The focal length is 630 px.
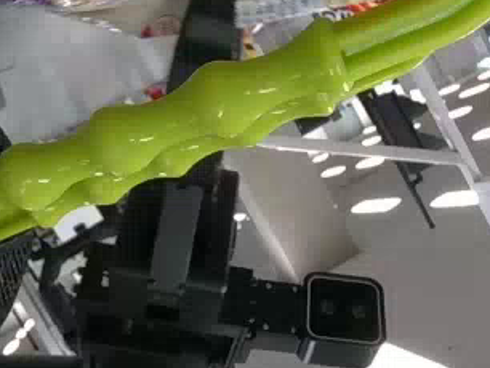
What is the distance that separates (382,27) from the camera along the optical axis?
11.8 centimetres

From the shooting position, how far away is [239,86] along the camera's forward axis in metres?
0.119

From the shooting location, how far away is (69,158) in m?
0.127

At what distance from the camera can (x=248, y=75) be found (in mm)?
119

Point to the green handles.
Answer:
(196, 116)
